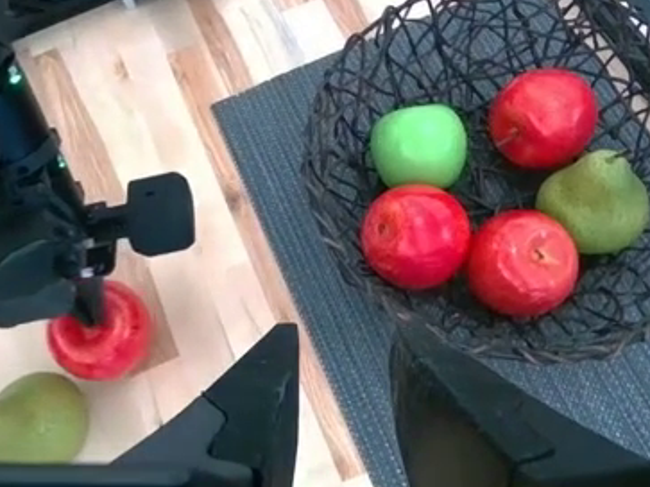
Edge to edge, the red apple at (416,221) spans 8.0 centimetres.
The camera is separated from the red apple at (416,221) by 43.1 centimetres.
